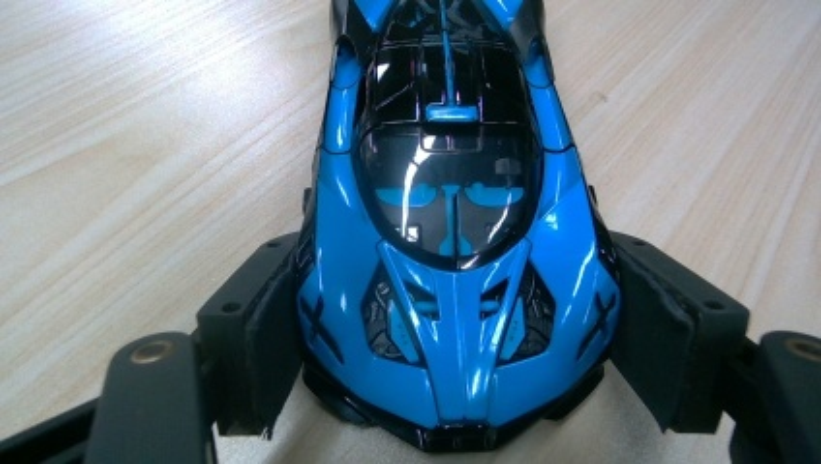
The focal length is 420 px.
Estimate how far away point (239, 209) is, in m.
0.122
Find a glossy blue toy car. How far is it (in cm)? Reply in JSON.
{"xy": [457, 292], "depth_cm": 7.5}
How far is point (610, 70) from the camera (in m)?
0.154
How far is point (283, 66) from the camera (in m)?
0.153
